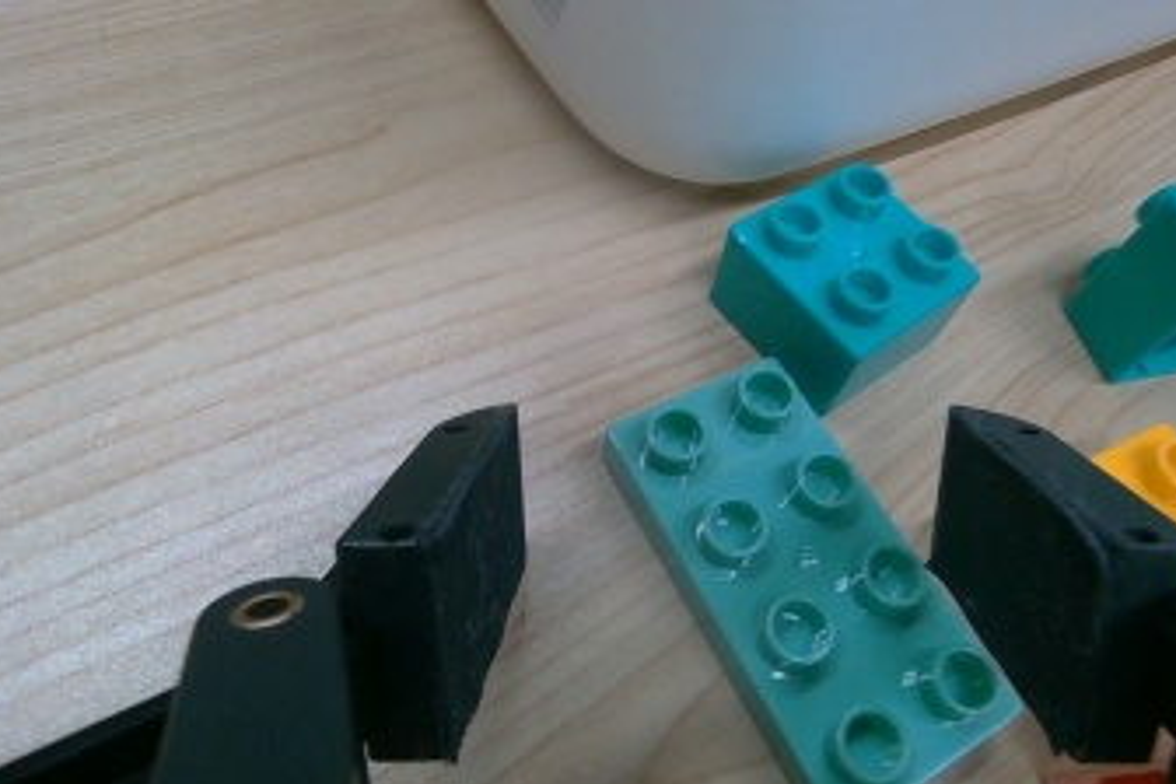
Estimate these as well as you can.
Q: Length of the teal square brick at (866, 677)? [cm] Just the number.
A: 6.1
